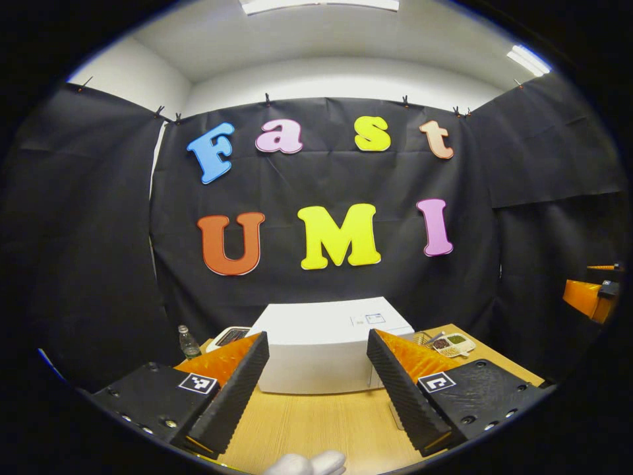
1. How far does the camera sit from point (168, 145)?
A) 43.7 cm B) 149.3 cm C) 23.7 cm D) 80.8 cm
D
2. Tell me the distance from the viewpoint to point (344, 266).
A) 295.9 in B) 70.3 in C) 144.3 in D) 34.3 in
D
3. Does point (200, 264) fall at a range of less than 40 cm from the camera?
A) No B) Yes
A
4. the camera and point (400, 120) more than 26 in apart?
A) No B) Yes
B
